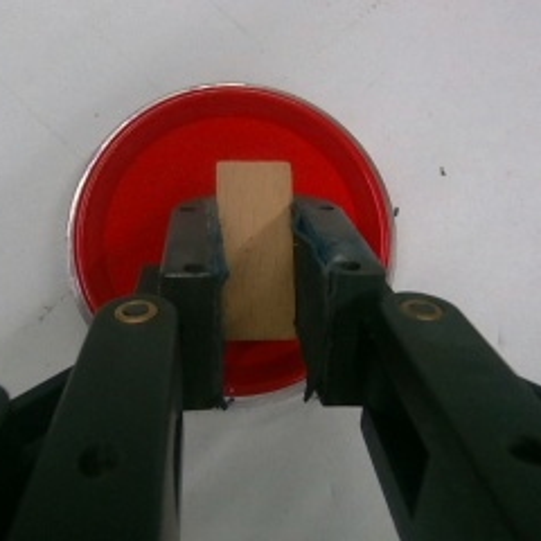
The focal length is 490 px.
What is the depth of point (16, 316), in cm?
12.7
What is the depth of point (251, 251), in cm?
10.3
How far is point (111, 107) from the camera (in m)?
0.136
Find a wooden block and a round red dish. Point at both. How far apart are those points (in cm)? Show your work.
Wooden block: at (255, 192), depth ≈ 10.3 cm
Round red dish: at (213, 125), depth ≈ 12.2 cm
Gap across the image ≈ 2.2 cm
Depth gap = 12.2 - 10.3 = 1.9 cm
Distance = √(gap across the image² + depth gap²) = √(2.2² + 1.9²) = 2.9 cm
